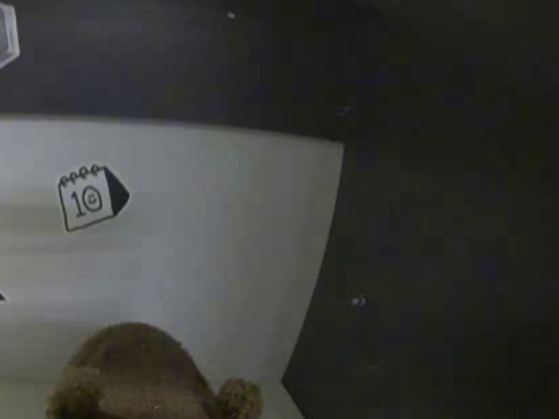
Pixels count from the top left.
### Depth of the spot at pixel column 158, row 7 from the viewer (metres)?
0.231 m

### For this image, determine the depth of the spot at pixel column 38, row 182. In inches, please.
8.6 in

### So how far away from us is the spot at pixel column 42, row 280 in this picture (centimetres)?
23.2 cm

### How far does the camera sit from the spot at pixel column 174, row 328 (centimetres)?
28.1 cm

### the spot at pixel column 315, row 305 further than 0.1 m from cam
yes

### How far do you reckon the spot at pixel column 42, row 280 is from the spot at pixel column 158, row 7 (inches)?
8.2 in

